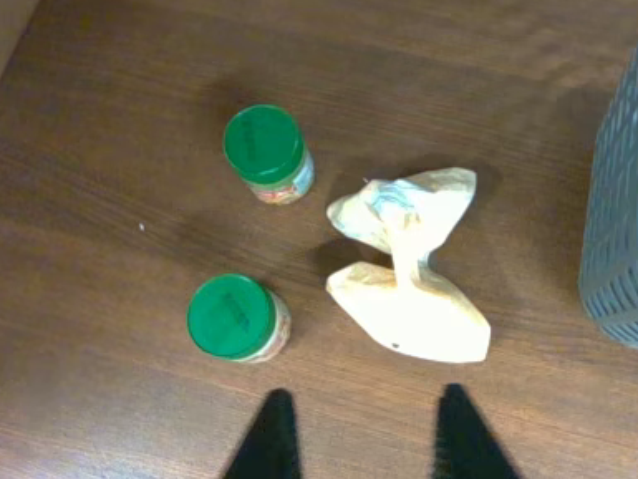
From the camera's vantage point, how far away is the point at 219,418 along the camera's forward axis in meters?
0.499

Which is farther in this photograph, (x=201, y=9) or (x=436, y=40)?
(x=201, y=9)

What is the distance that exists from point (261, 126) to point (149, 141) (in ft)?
0.557

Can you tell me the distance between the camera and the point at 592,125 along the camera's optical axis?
0.511 metres

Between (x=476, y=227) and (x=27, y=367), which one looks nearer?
(x=476, y=227)

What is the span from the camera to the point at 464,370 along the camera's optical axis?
47.1 cm

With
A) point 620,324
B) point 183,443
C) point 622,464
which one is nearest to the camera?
point 620,324

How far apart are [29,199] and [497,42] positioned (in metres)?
0.517

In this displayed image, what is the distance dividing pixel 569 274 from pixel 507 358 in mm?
99

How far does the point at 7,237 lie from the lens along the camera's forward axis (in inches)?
23.14

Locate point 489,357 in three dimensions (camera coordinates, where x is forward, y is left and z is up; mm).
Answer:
(470, -154, -106)

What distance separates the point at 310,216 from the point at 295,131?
9.8 cm

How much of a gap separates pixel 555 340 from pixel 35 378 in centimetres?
47.9

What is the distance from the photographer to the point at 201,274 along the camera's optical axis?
1.773 ft

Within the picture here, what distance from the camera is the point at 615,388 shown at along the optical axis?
442 millimetres

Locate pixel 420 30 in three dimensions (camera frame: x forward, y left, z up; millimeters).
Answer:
(575, -111, 229)

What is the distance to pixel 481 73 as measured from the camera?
1.799 feet

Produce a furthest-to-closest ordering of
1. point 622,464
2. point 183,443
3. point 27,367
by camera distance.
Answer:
point 27,367, point 183,443, point 622,464

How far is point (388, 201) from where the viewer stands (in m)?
0.460

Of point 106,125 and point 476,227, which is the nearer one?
point 476,227

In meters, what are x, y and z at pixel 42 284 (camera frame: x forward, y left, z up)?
(0.566, 0.264, -0.043)

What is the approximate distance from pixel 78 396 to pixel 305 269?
23.4cm

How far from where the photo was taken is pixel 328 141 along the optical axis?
1.826 feet
